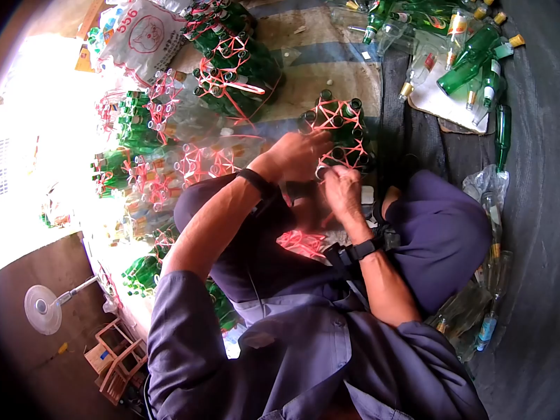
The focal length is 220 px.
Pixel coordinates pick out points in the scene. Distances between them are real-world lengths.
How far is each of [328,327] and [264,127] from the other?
674 mm

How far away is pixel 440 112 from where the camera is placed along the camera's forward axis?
522 mm

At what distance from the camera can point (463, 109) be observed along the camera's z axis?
0.47 meters

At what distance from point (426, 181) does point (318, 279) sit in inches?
14.17

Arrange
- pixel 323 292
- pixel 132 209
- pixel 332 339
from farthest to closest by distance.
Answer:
pixel 132 209 → pixel 323 292 → pixel 332 339

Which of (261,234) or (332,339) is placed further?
(261,234)

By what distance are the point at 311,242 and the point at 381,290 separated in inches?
18.47

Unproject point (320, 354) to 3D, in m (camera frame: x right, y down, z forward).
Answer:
(0.045, 0.182, 0.224)

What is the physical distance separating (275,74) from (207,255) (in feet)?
1.96

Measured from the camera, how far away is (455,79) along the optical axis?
1.406 ft

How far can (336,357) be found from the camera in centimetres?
20.7

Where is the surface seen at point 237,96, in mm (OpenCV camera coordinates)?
(-137, -342, 583)

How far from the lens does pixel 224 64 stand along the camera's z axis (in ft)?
1.85

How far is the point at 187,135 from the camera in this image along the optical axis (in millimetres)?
691

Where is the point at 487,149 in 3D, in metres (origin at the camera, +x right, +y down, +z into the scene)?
(0.730, -0.222, 0.476)

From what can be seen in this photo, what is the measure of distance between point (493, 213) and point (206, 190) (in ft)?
2.83

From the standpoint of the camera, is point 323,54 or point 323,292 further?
point 323,54

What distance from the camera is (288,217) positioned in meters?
0.59

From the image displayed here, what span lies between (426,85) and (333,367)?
0.80 metres

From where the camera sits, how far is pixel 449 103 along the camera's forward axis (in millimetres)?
498

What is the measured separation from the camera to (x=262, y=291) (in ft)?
1.38

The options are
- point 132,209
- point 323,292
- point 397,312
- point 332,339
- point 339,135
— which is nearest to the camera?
point 332,339

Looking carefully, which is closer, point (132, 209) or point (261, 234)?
point (261, 234)
